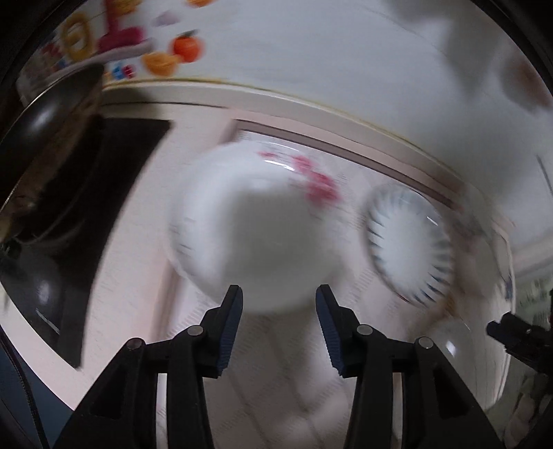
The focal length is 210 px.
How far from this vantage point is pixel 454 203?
0.37 metres

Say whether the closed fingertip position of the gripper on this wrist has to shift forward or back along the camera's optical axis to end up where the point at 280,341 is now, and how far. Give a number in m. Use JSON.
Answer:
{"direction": "forward", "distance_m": 0.081}

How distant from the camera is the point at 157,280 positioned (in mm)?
211

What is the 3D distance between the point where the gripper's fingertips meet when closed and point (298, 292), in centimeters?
11.3

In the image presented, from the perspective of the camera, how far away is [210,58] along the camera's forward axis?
0.874 ft

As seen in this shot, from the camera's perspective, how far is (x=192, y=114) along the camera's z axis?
0.32 m

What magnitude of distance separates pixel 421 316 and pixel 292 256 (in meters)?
0.22

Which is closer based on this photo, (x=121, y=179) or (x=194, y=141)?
(x=121, y=179)

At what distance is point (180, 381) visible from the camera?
0.05 m

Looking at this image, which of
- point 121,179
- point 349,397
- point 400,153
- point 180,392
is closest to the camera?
point 180,392

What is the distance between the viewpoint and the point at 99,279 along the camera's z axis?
0.630 ft

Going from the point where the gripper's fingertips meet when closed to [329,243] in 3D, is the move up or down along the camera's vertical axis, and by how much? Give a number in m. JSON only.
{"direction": "up", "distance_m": 0.023}

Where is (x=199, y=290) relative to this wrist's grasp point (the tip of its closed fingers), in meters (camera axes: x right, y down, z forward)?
(-0.080, 0.023, 0.071)

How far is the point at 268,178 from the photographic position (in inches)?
11.35

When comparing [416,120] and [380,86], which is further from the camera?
[416,120]

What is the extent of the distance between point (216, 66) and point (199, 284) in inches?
14.41

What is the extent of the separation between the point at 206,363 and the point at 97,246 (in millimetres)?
258

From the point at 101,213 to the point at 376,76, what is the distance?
463mm

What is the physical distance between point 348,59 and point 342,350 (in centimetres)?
36.6

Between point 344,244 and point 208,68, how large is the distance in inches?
15.23

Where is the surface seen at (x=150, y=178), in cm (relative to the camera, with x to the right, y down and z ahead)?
(-18.1, -8.0, 25.6)

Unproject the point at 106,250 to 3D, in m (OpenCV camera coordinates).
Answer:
(-0.220, 0.021, 0.207)

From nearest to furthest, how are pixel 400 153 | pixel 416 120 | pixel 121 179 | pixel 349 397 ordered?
pixel 349 397, pixel 121 179, pixel 416 120, pixel 400 153

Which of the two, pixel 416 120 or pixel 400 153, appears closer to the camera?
pixel 416 120

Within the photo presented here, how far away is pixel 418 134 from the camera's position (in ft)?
1.02

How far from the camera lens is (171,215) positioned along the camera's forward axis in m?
0.23

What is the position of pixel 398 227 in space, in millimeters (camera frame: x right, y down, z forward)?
(194, -11, 300)
